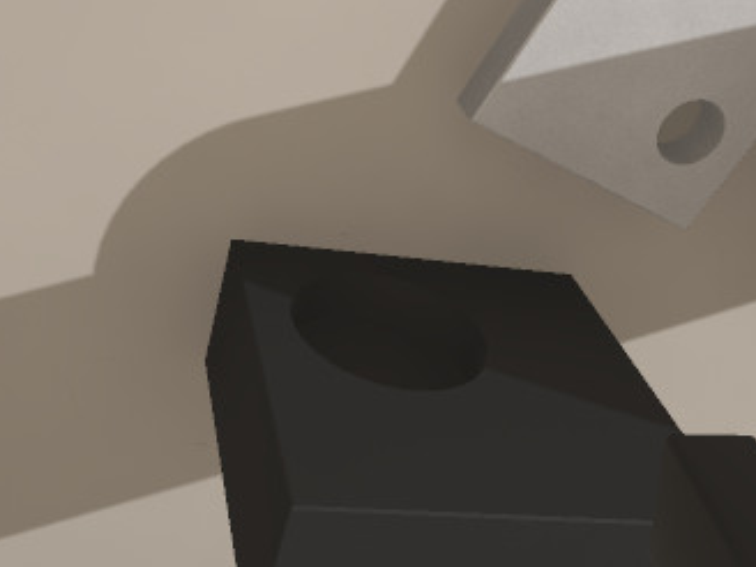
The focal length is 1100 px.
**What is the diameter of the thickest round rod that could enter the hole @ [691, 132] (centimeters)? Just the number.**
1.5

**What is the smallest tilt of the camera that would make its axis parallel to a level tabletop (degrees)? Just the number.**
54

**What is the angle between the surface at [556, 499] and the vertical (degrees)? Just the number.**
0

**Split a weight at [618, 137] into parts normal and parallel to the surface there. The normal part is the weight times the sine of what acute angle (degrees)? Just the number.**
90

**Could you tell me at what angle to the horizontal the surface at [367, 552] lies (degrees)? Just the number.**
0

